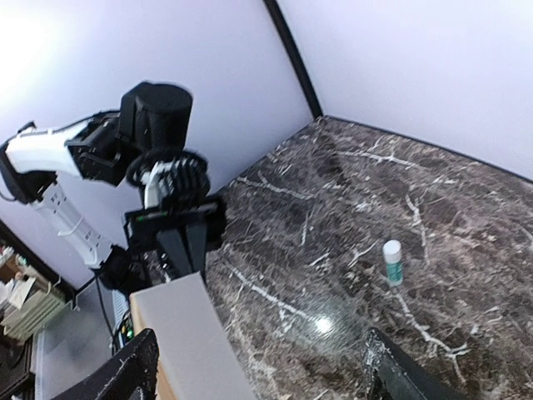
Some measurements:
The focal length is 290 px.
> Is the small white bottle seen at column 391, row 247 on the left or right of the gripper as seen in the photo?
Right, no doubt.
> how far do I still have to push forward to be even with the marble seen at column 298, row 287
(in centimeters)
30.5 cm from the fingertips.
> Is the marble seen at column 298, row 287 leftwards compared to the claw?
No.
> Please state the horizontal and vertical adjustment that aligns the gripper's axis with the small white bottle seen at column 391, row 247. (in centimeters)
Go 17.8 cm right and 12.2 cm down.
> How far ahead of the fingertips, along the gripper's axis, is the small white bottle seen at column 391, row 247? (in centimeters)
The small white bottle seen at column 391, row 247: 23.0 cm.
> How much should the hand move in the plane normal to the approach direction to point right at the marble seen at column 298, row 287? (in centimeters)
It's 6.8 cm right and 25.3 cm down in the gripper's frame.
